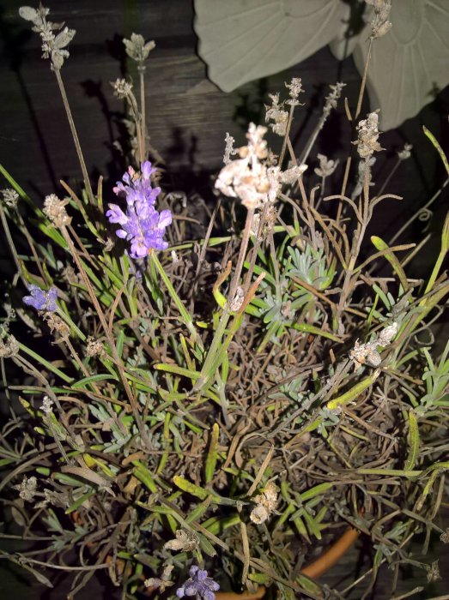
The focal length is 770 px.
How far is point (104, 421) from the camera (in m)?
0.372
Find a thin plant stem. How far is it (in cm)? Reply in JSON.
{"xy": [108, 338], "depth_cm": 33.2}
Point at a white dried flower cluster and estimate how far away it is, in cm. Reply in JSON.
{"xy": [255, 172], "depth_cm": 24.3}
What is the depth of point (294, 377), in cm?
38.3
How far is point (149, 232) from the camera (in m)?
0.297
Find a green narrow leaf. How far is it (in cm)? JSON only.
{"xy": [212, 453], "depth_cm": 35.3}
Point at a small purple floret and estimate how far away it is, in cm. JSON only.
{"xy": [140, 213], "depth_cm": 29.6}
